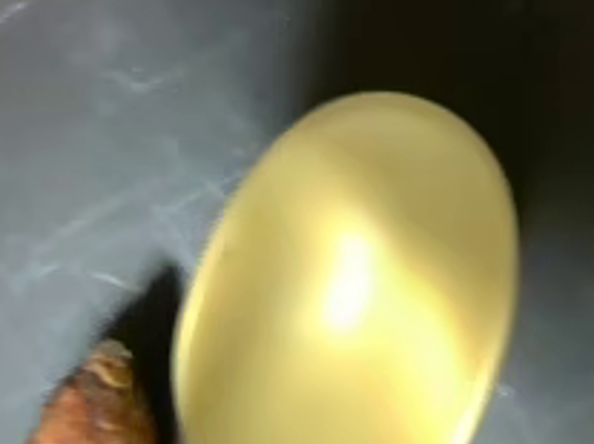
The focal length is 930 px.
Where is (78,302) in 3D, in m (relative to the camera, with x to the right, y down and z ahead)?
(-0.025, 0.009, 0.109)

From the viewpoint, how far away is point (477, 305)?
0.083m

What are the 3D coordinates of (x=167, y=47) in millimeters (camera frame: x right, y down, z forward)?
(-13, -17, 97)

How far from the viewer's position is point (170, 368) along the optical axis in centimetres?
10.9

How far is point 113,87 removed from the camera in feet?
0.328

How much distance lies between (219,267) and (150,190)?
0.018 m

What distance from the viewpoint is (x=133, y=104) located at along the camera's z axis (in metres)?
0.100

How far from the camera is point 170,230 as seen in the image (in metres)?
0.104

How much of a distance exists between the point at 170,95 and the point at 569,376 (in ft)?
0.172

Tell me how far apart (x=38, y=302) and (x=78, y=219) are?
0.040 feet

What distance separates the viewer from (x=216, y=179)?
3.97 inches

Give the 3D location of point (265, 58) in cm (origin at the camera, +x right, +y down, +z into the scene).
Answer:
(-0.3, -1.6, 9.6)

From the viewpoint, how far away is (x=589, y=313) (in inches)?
3.86

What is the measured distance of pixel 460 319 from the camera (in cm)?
8.3

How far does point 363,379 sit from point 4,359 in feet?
0.161

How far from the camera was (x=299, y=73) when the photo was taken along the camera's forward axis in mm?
96
